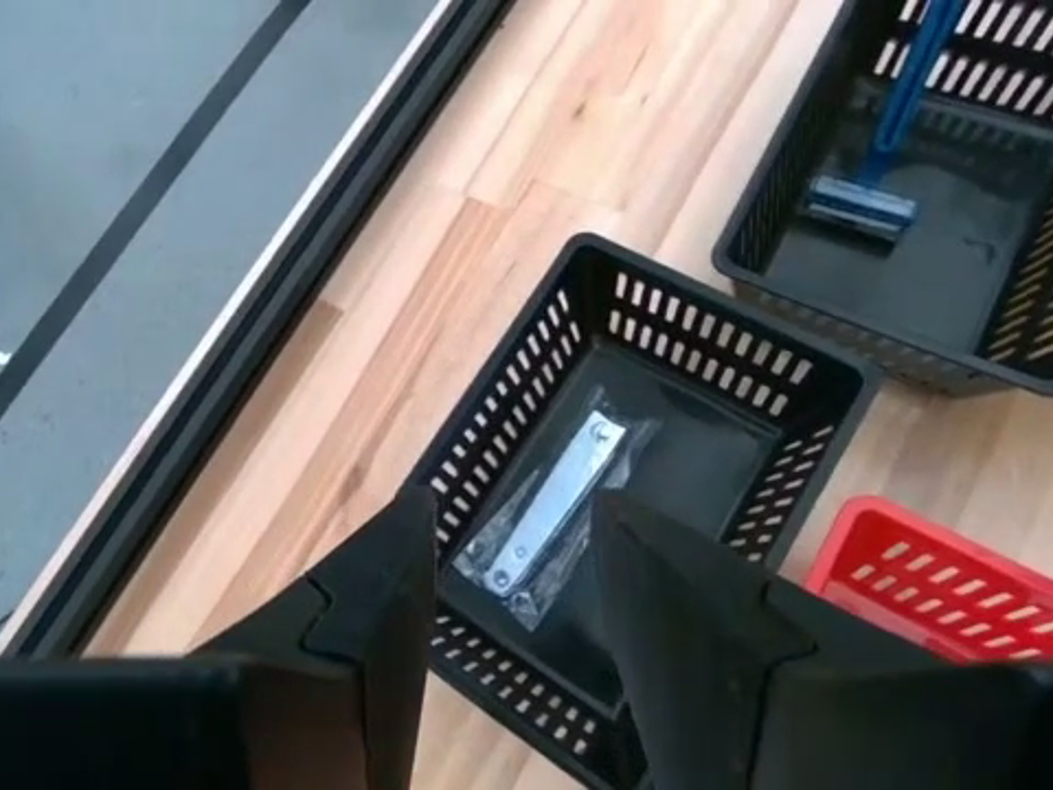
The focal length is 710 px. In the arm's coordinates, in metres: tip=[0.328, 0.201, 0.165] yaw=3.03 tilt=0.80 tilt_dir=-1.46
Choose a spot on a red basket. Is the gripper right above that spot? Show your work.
Red basket: at (909, 573)
Going straight down, the gripper lands at: (584, 641)
Gap right in the picture ≈ 0.104 m
Gap up in the picture ≈ 0.015 m
Picture right, in the arm's axes = (cos(yaw), sin(yaw)) = (cos(3.03), sin(3.03)) = (-0.994, 0.111)
Picture up, in the arm's axes = (-sin(yaw), cos(yaw)) = (-0.111, -0.994)
Move = gap right × picture right + gap up × picture up = 0.104 × (-0.994, 0.111) + 0.015 × (-0.111, -0.994) = (-0.105, -0.003) m
New position = tip + move = (0.328, 0.201) + (-0.105, -0.003) = (0.223, 0.198) m
Length of the move = √((-0.105)² + (-0.003)²) = 0.105 m
Lined up (within 0.02 m)? 0.105 ≥ 0.02, so no
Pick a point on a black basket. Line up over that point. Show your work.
Black basket: at (970, 308)
Going straight down, the gripper lands at: (584, 641)
Gap right in the picture ≈ 0.159 m
Gap up in the picture ≈ 0.119 m
Picture right, in the arm's axes = (cos(yaw), sin(yaw)) = (cos(3.03), sin(3.03)) = (-0.994, 0.111)
Picture up, in the arm's axes = (-sin(yaw), cos(yaw)) = (-0.111, -0.994)
Move = gap right × picture right + gap up × picture up = 0.159 × (-0.994, 0.111) + 0.119 × (-0.111, -0.994) = (-0.171, -0.101) m
New position = tip + move = (0.328, 0.201) + (-0.171, -0.101) = (0.157, 0.100) m
Length of the move = √((-0.171)² + (-0.101)²) = 0.199 m
Lined up before moving (within 0.02 m)? 0.199 ≥ 0.02, so no
